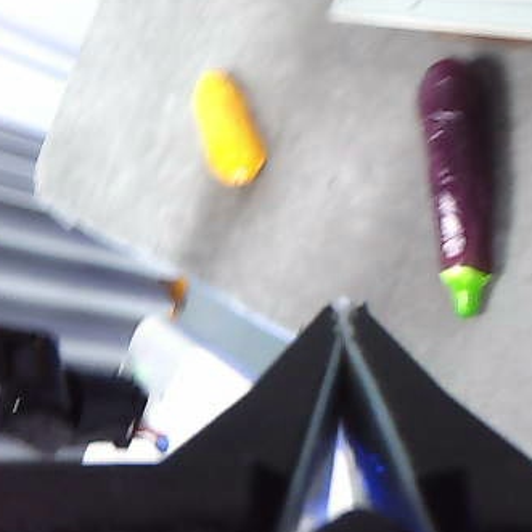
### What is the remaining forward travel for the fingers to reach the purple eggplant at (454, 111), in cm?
About 33.0 cm along the axis.

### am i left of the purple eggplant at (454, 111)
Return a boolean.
true

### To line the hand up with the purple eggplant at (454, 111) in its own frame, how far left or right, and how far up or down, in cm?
You'd move 6.7 cm to the right and 5.3 cm down.

